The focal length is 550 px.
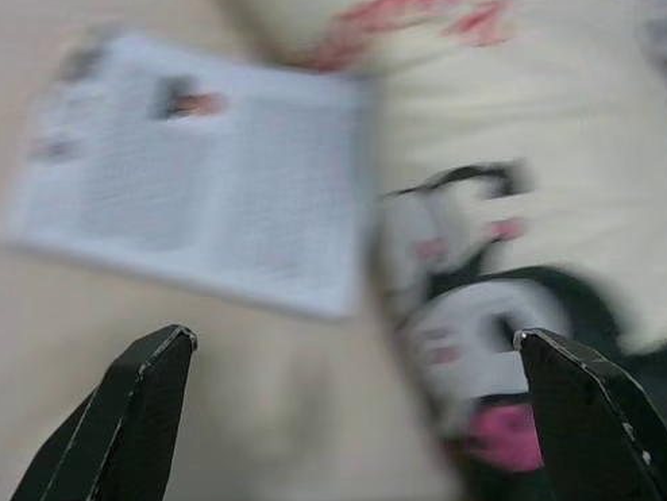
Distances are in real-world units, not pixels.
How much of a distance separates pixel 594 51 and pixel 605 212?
10.4 cm

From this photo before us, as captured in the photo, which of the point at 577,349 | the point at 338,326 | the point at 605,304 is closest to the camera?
the point at 577,349

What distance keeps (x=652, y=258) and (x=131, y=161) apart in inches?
11.61

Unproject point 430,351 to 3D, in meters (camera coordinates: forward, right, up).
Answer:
(0.303, 0.053, -0.056)

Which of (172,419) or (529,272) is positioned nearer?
(172,419)

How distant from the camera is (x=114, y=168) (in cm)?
33.2

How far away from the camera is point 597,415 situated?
0.264ft

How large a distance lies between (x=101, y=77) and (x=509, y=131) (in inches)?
9.79

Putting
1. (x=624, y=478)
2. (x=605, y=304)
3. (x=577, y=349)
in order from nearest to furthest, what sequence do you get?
(x=624, y=478) → (x=577, y=349) → (x=605, y=304)

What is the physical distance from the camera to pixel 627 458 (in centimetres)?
7.2

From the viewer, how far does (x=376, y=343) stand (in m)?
0.343

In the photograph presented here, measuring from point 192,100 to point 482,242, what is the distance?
20.5 cm

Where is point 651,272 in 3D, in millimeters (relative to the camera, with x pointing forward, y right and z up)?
(275, 158, -11)

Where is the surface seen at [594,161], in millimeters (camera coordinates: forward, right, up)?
(290, 136, 46)

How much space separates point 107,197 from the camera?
1.068 ft

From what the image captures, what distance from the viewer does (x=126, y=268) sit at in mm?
323

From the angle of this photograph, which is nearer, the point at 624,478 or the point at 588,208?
the point at 624,478

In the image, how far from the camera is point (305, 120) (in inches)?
14.22

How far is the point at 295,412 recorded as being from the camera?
318mm

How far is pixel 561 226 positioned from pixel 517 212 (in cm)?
2.2

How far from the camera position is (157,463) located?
3.37 inches

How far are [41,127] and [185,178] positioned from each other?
0.099 meters
